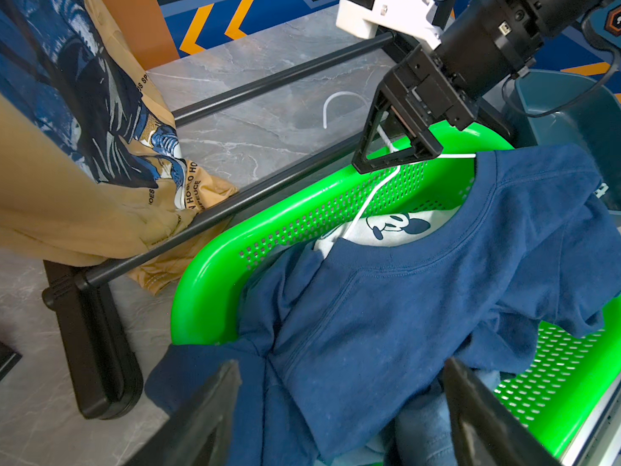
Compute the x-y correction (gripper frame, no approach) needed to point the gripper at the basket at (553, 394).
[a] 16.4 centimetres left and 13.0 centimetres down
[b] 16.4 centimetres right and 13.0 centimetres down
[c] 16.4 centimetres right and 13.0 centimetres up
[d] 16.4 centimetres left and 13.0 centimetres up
b

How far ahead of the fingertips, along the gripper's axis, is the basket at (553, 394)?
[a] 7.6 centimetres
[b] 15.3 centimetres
a

